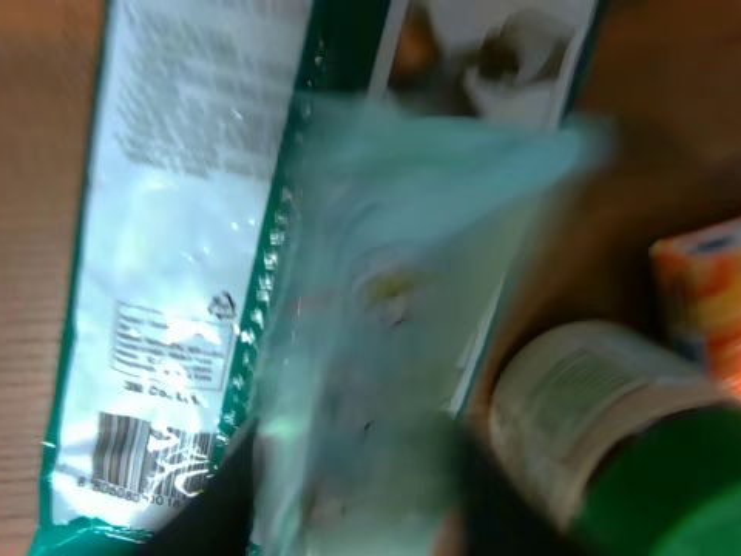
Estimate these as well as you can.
- If you push the barcode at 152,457 sideways from its right side, as seen from the camera, does it move toward the gripper or away from the gripper?
1) toward the gripper
2) away from the gripper
- 2) away from the gripper
- Using the usual image convention with the origin at the top-left corner, which has a smaller row index: the green packet at 199,121 or the barcode?
1) the barcode
2) the green packet
- 2) the green packet
